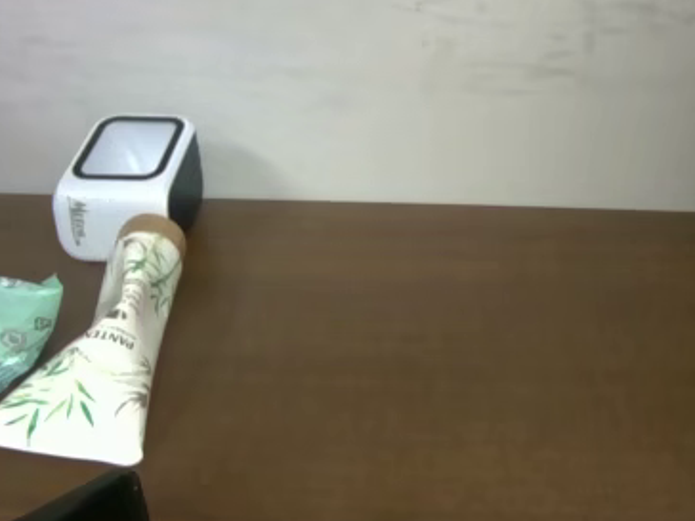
Give me the depth of the spot at pixel (193,487). [mm]
322 mm
Given 350 mm, is the spot at pixel (336,199) nearer the camera than that?
no
From where the camera is, is the spot at pixel (75,231) the more distant one compared to the spot at pixel (440,520)?
yes
What's the z-distance of the spot at pixel (264,16) from the camera in mm?
569 mm
Compute the depth of the spot at pixel (566,441) in camera coordinates. [mm]
327 mm
Depth estimate for the spot at pixel (155,432), please. [mm]
360 mm
